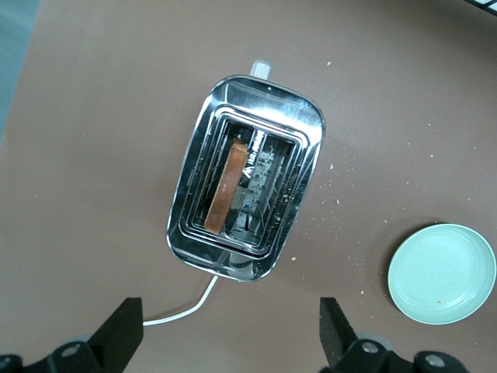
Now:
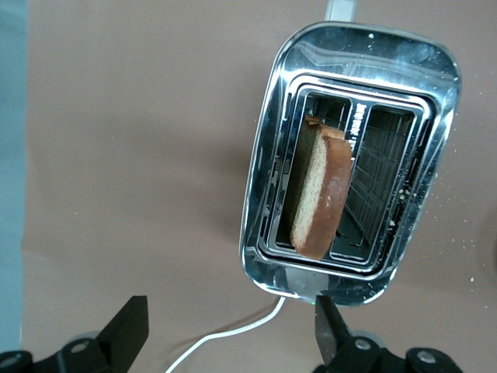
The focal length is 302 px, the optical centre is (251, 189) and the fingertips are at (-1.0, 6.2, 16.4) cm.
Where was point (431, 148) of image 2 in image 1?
[304, 167]
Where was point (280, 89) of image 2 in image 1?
[208, 113]
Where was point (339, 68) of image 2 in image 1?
[248, 105]
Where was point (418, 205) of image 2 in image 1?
[296, 206]
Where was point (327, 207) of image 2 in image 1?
[223, 191]
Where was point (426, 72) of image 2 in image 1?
[302, 117]
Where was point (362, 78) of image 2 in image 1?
[262, 114]
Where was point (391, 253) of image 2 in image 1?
[275, 241]
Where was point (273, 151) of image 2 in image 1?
[199, 154]
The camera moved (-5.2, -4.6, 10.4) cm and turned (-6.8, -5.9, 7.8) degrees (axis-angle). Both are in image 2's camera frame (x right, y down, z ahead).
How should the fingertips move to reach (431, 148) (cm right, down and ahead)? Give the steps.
Match in image 1: (304, 167)
Lens distortion: small
Without the rotation = (304, 167) rotated by (6.8, 5.9, -7.8) degrees = (332, 120)
Shift in x = 332 - 431 = -99 px
Pixels from centre = 332 - 251 = 81 px
Depth = (focal length * move right - pixels from centre * move ahead) / shift = (302 * (-5.2) - 81 * 10.4) / (-99) = (-1570.4 - 842.4) / (-99) = -2412.8 / (-99) = 24.4 cm
Right of the camera ~ 14.8 cm
Down from the camera ~ -3.3 cm
Offset = (right, down, depth) - fingertips = (14.8, -3.3, 24.4) - (-1.0, 6.2, 16.4) = (15.8, -9.5, 8.0) cm
If I closed now, would that point be between the fingertips? no
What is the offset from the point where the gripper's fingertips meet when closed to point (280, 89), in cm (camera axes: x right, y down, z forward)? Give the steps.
Match in image 1: (208, 113)
Lens distortion: small
Without the rotation = (208, 113) rotated by (6.8, 5.9, -7.8) degrees = (226, 79)
Shift in x = 226 - 280 = -54 px
Pixels from centre = 226 - 251 = -25 px
Depth = (focal length * move right - pixels from centre * move ahead) / shift = (302 * (-5.2) - (-25) * 10.4) / (-54) = (-1570.4 - (-260)) / (-54) = -1310.4 / (-54) = 24.3 cm
Right of the camera = (x - centre x) * depth / focal length = (280 - 251) * 24.3 / 302 = 2.3 cm
Down from the camera = (y - centre y) * depth / focal length = (89 - 189) * 24.3 / 302 = -8.0 cm
Offset = (right, down, depth) - fingertips = (2.3, -8.0, 24.3) - (-1.0, 6.2, 16.4) = (3.3, -14.2, 7.9) cm
If I closed now, would that point be between the fingertips? no
